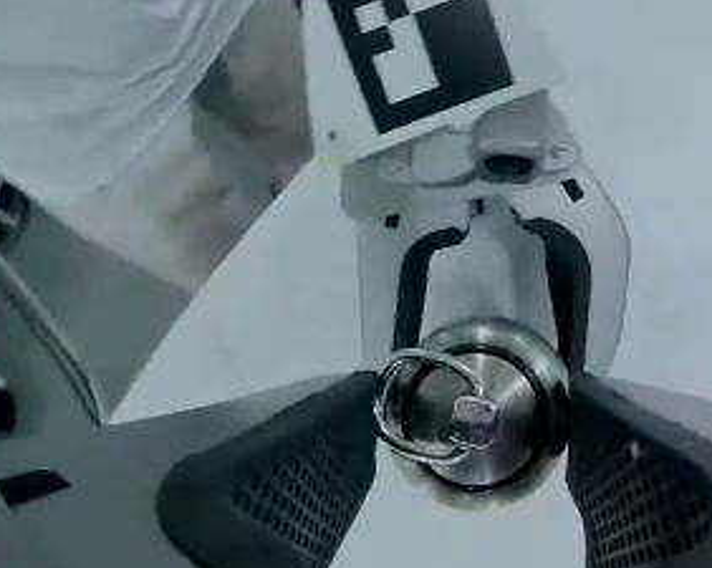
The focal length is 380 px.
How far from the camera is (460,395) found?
10.8cm

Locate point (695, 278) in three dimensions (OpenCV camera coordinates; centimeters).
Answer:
(20.4, 0.8, 17.8)

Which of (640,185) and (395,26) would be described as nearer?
(395,26)

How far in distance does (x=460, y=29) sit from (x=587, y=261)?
9.9 centimetres

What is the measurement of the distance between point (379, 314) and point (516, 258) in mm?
108

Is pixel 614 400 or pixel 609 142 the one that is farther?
pixel 609 142

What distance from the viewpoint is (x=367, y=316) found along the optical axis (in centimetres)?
16.9

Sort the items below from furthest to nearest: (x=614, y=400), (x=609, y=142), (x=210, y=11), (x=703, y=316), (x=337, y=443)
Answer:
(x=210, y=11)
(x=609, y=142)
(x=703, y=316)
(x=337, y=443)
(x=614, y=400)

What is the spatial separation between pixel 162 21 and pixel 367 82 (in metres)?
0.319

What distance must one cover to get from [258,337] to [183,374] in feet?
0.234

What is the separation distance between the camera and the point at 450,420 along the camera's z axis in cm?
10.1

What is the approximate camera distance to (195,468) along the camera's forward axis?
67 millimetres

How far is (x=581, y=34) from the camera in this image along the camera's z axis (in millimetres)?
238

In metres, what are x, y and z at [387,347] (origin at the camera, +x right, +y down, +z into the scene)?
(0.013, 0.027, 0.168)

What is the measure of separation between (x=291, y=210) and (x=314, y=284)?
0.063 metres

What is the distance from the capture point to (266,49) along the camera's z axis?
16.30 inches

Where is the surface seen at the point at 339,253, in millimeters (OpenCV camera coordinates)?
(-12, -21, 272)

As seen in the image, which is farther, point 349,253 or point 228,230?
point 228,230

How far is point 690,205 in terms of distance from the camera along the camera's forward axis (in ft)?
0.607

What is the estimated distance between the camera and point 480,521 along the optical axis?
0.669 feet

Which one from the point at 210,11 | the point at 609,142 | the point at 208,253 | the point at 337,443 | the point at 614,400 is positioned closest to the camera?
the point at 614,400

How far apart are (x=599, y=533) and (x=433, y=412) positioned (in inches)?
2.14

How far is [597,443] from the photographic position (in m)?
0.074
